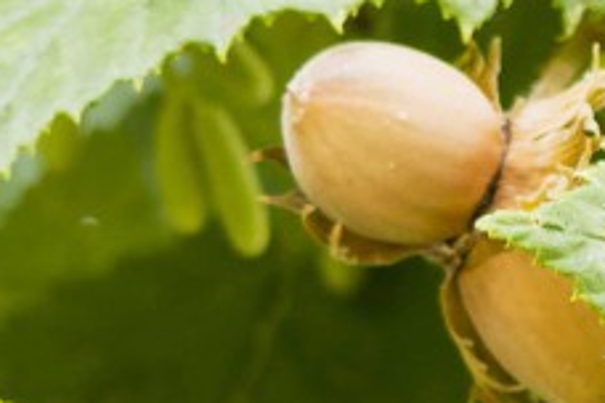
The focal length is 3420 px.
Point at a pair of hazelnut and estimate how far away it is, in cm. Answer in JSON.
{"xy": [433, 194], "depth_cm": 28.3}
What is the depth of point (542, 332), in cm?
27.6
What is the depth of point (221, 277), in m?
0.372
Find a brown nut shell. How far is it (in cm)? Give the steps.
Location: (391, 141)
Edge pixels: (290, 83), (484, 197)
Apparent span = √((484 − 290)² + (197 − 83)²) = 225 px
Real span ≈ 1.9 cm
Distance from the camera = focal length × real span / apparent span = 3420 × 1.9 / 225 = 28.9 cm
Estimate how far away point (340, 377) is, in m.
0.367
